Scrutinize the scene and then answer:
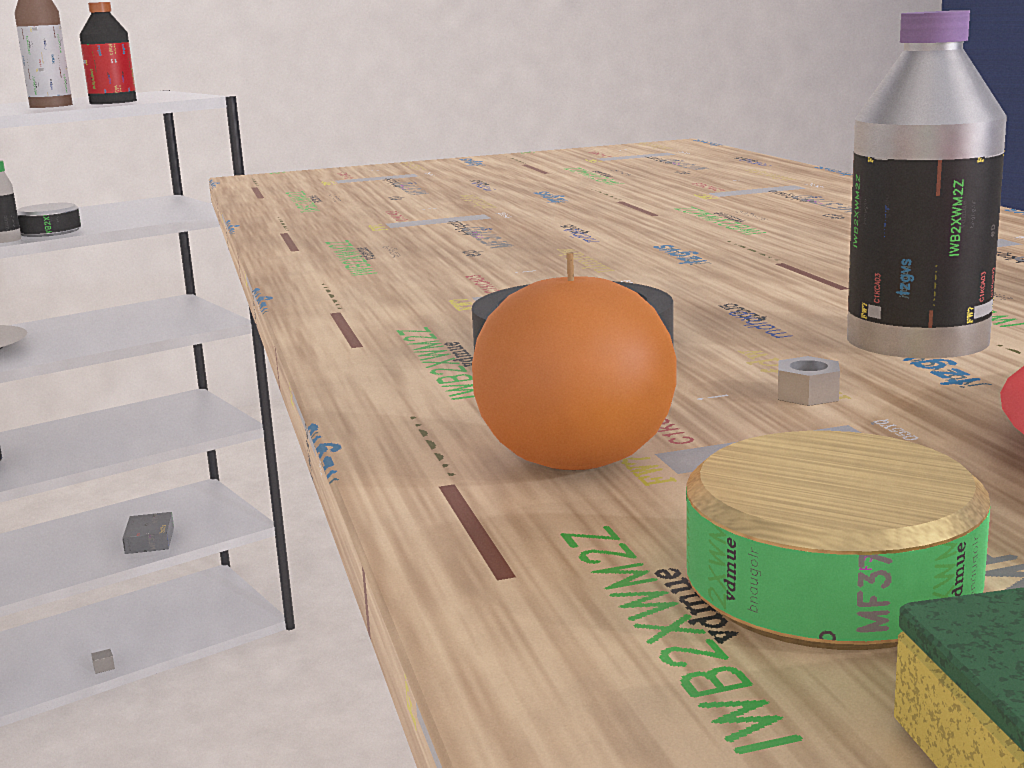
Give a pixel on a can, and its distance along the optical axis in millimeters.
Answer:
(832,535), 319 millimeters

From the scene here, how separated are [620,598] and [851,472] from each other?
0.08 metres

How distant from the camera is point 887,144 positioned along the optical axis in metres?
0.56

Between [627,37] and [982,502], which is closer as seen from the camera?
[982,502]

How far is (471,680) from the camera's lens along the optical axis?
323 mm

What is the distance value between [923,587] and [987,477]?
0.439 feet

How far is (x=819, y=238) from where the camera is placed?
2.834 feet

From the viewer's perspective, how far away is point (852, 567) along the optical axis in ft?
1.04

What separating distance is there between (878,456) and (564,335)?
0.12 metres

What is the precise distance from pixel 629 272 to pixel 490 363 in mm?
362

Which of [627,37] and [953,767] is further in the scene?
[627,37]

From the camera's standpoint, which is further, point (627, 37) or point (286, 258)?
point (627, 37)

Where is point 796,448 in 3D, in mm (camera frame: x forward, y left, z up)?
(377, -88, -20)

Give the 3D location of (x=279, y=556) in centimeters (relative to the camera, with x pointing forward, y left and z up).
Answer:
(197.4, 37.5, -27.8)

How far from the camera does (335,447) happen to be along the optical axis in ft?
1.64

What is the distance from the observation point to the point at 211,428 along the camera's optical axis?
192.0cm

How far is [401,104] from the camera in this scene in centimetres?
323.5

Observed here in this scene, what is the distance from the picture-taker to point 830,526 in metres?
0.32
